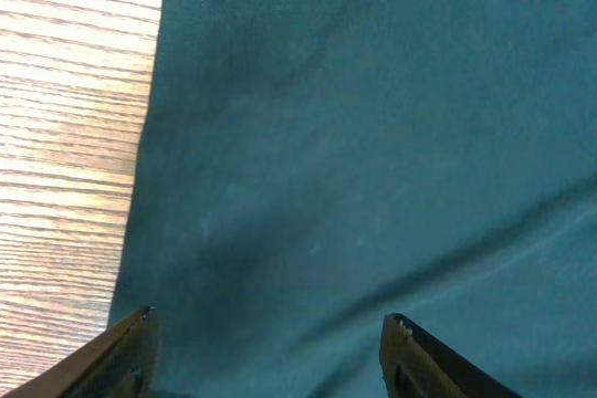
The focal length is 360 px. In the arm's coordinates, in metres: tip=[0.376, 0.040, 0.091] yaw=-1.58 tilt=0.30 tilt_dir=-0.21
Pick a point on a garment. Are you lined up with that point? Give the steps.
Garment: at (380, 176)
Where the gripper would land: (259, 234)
Error right in the picture ≈ 0.064 m
Error up in the picture ≈ 0.031 m
Picture right, in the arm's axes = (cos(yaw), sin(yaw)) = (cos(-1.58), sin(-1.58)) = (-0.009, -1.000)
Picture up, in the arm's axes = (-sin(yaw), cos(yaw)) = (1.000, -0.009)
Move = error right × picture right + error up × picture up = 0.064 × (-0.009, -1.000) + 0.031 × (1.000, -0.009) = (0.030, -0.064) m
New position = tip + move = (0.376, 0.040) + (0.030, -0.064) = (0.406, -0.024) m
Length of the move = √(0.030² + (-0.064)²) = 0.071 m
Lined up (within 0.02 m)? 0.071 ≥ 0.02, so no
